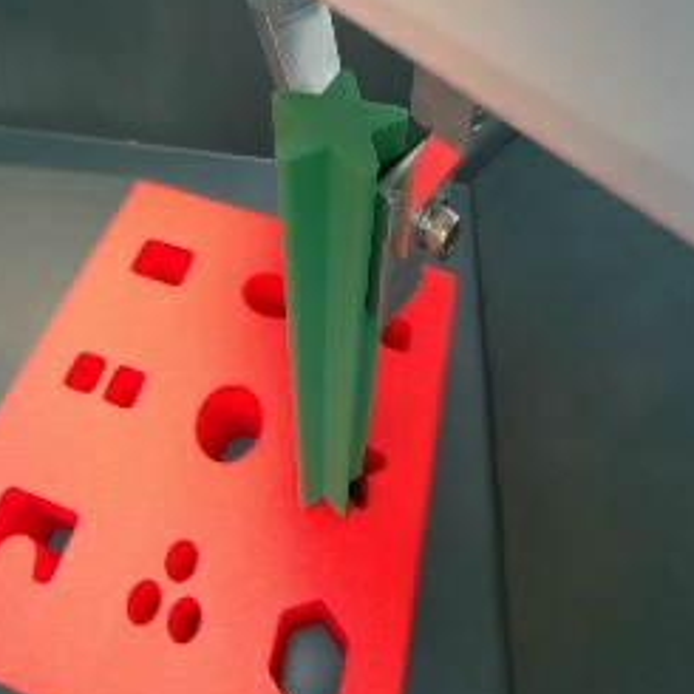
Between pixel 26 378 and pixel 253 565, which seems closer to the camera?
pixel 253 565

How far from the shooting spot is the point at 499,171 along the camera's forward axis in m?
0.377

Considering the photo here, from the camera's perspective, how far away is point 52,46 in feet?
1.191

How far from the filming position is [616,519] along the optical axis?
22.3 cm

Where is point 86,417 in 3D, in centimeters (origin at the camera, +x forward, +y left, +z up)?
(23.3, 14.0, -2.9)

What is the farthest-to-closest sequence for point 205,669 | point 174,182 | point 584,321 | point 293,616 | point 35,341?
point 174,182
point 35,341
point 584,321
point 293,616
point 205,669

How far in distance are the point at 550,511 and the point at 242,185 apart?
0.303 m

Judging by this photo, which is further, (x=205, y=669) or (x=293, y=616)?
(x=293, y=616)

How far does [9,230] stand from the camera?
1.146 feet

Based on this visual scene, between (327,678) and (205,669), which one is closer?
(205,669)

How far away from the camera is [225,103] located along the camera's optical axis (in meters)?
0.378

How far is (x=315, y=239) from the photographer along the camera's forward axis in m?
0.130

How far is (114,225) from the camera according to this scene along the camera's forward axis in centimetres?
29.2

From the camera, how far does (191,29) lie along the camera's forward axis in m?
0.349

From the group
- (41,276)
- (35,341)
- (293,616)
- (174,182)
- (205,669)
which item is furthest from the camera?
(174,182)

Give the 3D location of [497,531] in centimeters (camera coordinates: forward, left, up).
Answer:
(27.1, -9.2, -8.5)

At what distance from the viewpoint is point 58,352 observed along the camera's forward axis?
0.816 feet

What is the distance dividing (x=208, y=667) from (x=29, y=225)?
316 mm

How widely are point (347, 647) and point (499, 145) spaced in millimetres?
325

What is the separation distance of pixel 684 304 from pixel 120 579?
0.301 m

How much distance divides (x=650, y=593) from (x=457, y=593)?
9.4cm

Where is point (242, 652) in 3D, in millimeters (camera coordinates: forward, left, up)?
(191, 46, -101)

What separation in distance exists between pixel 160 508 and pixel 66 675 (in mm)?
61
